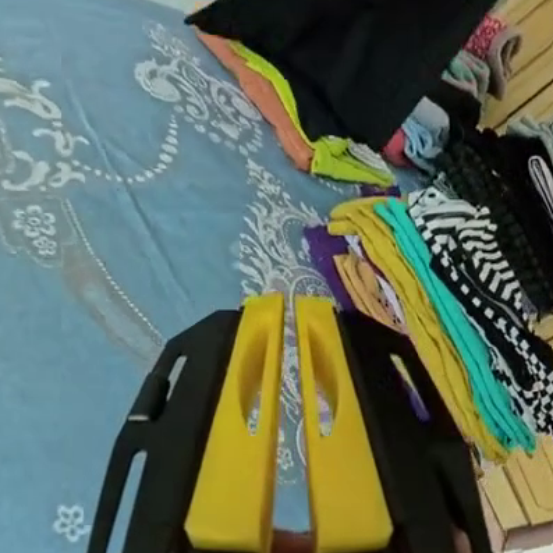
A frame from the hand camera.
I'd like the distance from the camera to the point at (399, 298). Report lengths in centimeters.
50.7

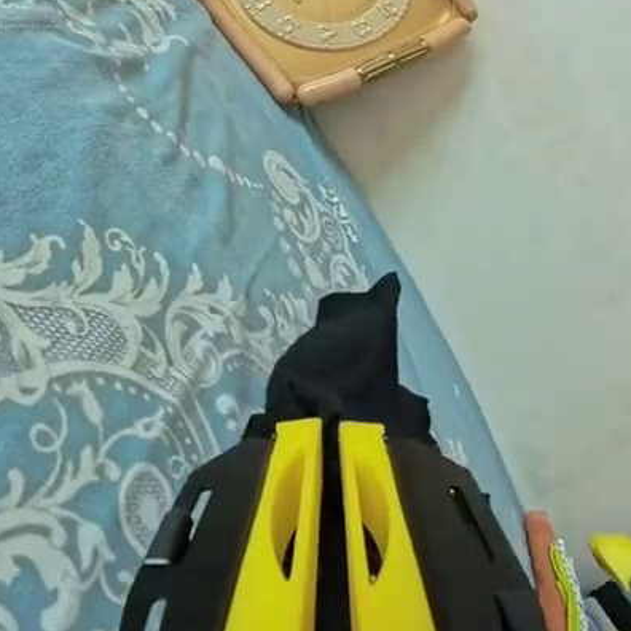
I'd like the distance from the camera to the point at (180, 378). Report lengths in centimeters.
23.9

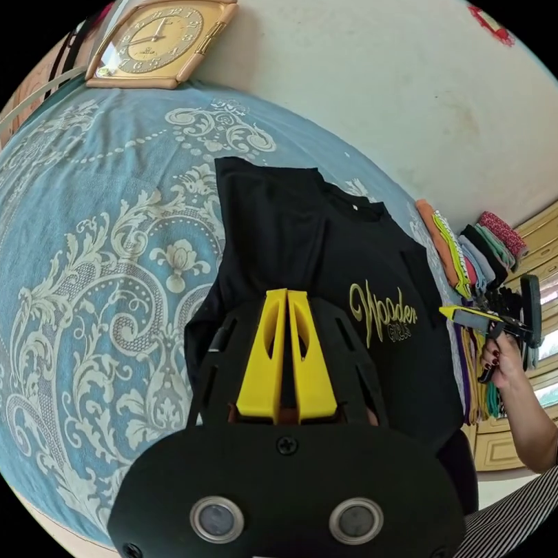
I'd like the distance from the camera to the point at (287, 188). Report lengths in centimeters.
34.6

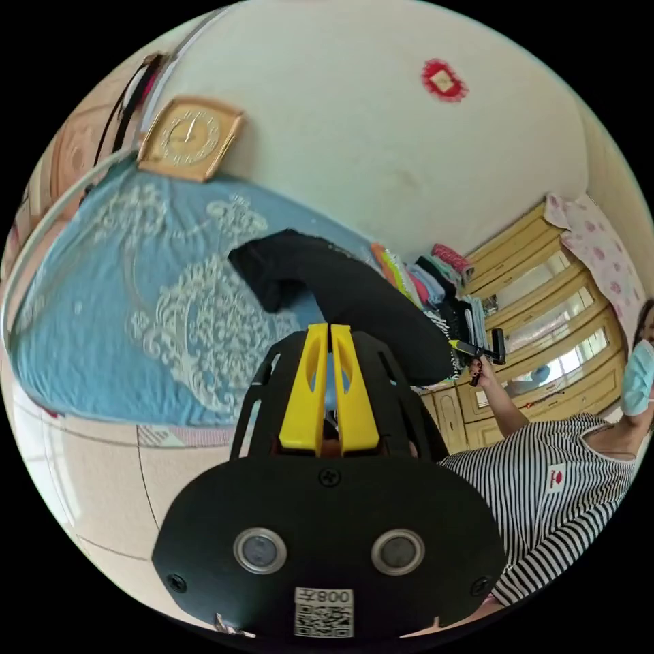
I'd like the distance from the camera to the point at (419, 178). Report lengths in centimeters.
96.1

